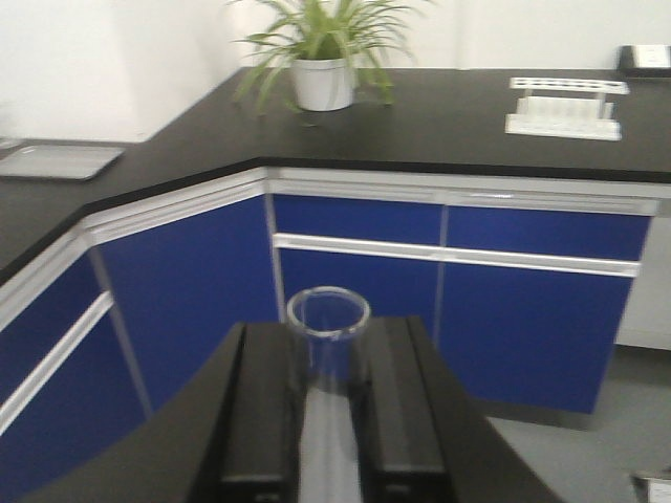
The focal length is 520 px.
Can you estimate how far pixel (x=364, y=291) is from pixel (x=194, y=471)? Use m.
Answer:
approx 1.177 metres
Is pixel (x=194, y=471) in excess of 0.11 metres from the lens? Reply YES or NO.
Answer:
NO
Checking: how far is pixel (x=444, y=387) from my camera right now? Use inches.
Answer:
The depth is 3.5 inches.
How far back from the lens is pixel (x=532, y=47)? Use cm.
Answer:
About 153.2 centimetres from the camera.
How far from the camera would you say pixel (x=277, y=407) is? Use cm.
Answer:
8.7 centimetres or so.
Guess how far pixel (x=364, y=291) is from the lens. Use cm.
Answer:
The depth is 123.1 centimetres.
